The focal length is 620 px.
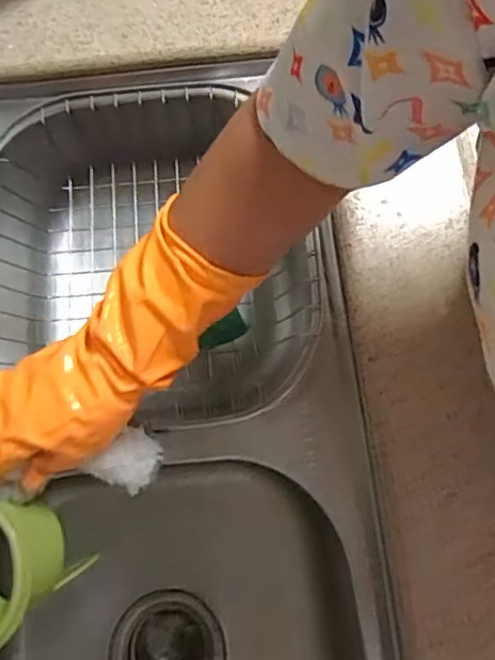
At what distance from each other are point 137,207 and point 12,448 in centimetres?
27.7

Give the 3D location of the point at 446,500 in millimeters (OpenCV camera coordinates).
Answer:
(141, 111, 478)

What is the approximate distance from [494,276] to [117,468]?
1.110 feet

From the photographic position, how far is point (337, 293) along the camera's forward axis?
1.664ft

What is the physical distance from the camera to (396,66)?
223 millimetres

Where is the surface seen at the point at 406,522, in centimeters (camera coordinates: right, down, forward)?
(11.3, 12.7, 48.1)

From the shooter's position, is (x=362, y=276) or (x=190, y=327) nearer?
(x=190, y=327)

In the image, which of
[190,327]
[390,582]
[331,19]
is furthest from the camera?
[390,582]

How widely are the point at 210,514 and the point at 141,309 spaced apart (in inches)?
13.67

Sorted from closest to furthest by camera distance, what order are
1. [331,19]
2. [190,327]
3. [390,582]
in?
[331,19]
[190,327]
[390,582]

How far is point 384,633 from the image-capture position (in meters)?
0.480

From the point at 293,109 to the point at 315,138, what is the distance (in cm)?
1.9

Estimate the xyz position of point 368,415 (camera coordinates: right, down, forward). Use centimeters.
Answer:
(9.1, 5.6, 49.2)

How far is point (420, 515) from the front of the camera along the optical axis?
0.480m

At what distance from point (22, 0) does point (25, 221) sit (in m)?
0.206

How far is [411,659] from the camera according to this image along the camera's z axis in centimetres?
47.4

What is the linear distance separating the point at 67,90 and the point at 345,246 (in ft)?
0.949

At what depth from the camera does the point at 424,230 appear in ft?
1.625

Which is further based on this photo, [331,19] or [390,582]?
[390,582]

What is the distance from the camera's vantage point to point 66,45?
0.512 metres

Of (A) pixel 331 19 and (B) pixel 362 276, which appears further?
(B) pixel 362 276

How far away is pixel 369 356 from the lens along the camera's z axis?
0.490m

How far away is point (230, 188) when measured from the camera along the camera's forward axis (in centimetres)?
35.1
